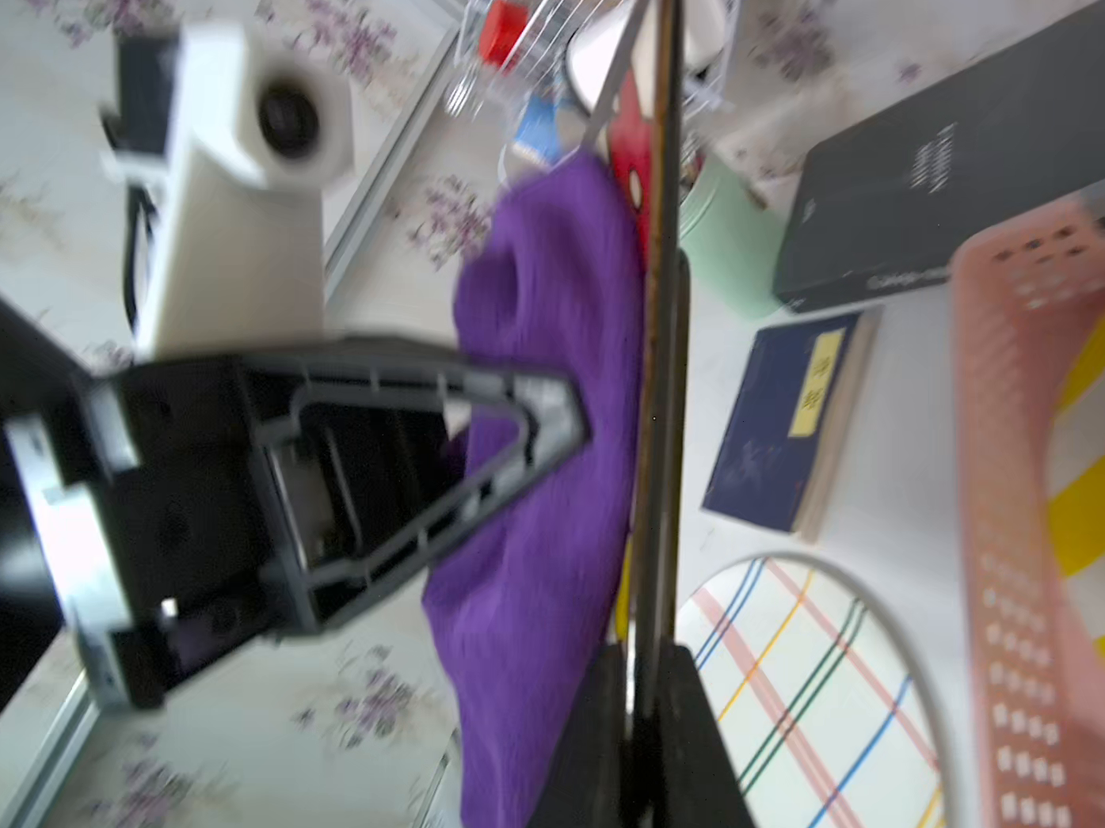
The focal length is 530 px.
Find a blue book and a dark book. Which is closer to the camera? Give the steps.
Blue book: pixel (805, 370), depth ≈ 48.3 cm
Dark book: pixel (1027, 127), depth ≈ 37.5 cm
Comparison: 37.5 < 48.3
Closer to the camera: dark book
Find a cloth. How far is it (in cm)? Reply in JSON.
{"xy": [520, 592], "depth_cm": 11.5}
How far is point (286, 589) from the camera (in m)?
0.123
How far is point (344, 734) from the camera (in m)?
0.661
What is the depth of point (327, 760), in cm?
65.1
